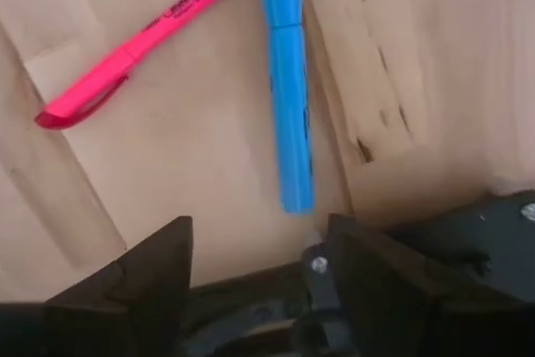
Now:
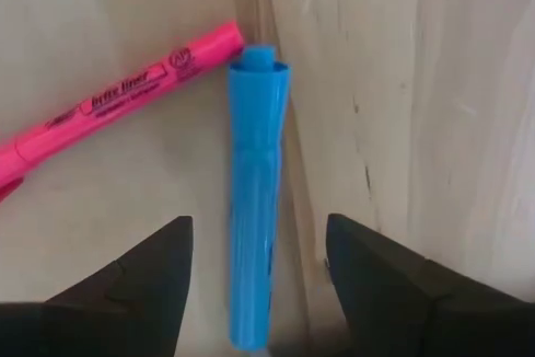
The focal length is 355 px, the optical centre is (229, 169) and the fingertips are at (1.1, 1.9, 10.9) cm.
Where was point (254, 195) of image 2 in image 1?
[286, 65]
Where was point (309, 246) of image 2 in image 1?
[341, 127]
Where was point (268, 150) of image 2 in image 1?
[293, 27]
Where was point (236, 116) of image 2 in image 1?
[267, 4]
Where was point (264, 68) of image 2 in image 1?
out of view
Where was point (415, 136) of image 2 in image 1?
[417, 16]
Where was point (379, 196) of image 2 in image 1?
[394, 74]
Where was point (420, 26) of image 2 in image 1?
out of view
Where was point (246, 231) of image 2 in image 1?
[283, 97]
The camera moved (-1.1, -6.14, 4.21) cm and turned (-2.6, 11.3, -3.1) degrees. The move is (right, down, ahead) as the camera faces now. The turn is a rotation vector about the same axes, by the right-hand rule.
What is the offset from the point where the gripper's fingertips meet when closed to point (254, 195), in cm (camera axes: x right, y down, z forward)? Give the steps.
In image 1: (286, 65)
Lens distortion: small
Corrected for the turn = (286, 65) rotated by (2.6, -11.3, 3.1) degrees = (222, 50)
Parallax in y = 50 - 195 = -145 px
Pixels from centre = 50 - 169 = -119 px
Depth = (focal length · move down - pixels from centre · move ahead) / parallax = (355 · (-6.14) - (-119) · 4.21) / (-145) = (-2179.7 - (-500.99)) / (-145) = -1678.71 / (-145) = 11.6 cm
Right of the camera = (x - centre x) · depth / focal length = (254 - 229) · 11.6 / 355 = 0.8 cm
Down from the camera = (y - centre y) · depth / focal length = (195 - 169) · 11.6 / 355 = 0.8 cm
Offset = (right, down, depth) - fingertips = (0.8, 0.8, 11.6) - (1.1, 1.9, 10.9) = (-0.3, -1.1, 0.7) cm
Would closing now pinch that exact spot? maybe
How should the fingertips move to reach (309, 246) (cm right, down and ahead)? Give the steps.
In image 1: (341, 127)
Lens distortion: small
Corrected for the turn = (341, 127) rotated by (2.6, -11.3, 3.1) degrees = (271, 117)
Parallax in y = 117 - 246 = -129 px
Pixels from centre = 117 - 169 = -52 px
Depth = (focal length · move down - pixels from centre · move ahead) / parallax = (355 · (-6.14) - (-52) · 4.21) / (-129) = (-2179.7 - (-218.92)) / (-129) = -1960.78 / (-129) = 15.2 cm
Right of the camera = (x - centre x) · depth / focal length = (309 - 229) · 15.2 / 355 = 3.4 cm
Down from the camera = (y - centre y) · depth / focal length = (246 - 169) · 15.2 / 355 = 3.3 cm
Offset = (right, down, depth) - fingertips = (3.4, 3.3, 15.2) - (1.1, 1.9, 10.9) = (2.3, 1.4, 4.3) cm
Would closing now pinch that exact spot? no
